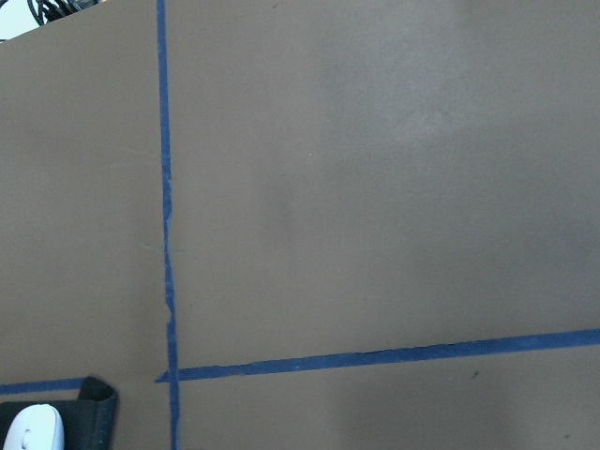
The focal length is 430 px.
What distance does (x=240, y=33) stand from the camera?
0.415 m

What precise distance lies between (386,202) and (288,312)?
0.118 m

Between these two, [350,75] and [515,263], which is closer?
[515,263]

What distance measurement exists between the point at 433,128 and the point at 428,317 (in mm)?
146

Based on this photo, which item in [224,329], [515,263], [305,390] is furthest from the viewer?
[224,329]

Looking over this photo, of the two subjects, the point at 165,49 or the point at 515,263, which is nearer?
the point at 515,263

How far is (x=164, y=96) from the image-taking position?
0.430 meters

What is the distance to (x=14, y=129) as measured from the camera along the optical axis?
488mm

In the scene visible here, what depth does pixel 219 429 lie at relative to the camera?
13.86 inches

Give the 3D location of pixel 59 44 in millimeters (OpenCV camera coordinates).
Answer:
(-273, -203, 489)

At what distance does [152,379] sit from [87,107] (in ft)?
0.946

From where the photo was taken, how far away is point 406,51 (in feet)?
1.181

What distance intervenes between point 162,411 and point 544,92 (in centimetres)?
39.8

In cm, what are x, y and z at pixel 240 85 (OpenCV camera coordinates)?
(-5.7, -12.9, 40.4)

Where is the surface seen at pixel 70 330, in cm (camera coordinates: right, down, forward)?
(-22.1, 10.3, 41.6)

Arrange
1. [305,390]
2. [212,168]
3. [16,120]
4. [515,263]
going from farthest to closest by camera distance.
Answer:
[16,120] → [212,168] → [305,390] → [515,263]

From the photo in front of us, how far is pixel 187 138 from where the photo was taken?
1.354 ft

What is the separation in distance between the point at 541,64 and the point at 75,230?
17.35 inches

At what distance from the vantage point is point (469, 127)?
13.12 inches

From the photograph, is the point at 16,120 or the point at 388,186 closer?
the point at 388,186

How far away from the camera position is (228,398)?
13.96 inches

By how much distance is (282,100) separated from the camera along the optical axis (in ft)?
1.273

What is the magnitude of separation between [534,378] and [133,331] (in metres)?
0.326
